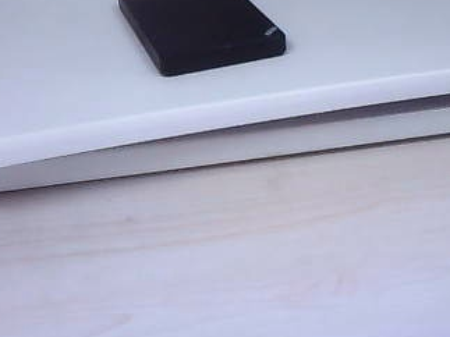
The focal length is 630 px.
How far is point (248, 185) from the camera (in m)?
0.381
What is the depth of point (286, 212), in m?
0.361
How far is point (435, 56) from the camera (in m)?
0.393
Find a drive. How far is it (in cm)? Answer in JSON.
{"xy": [201, 25], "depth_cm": 39.9}
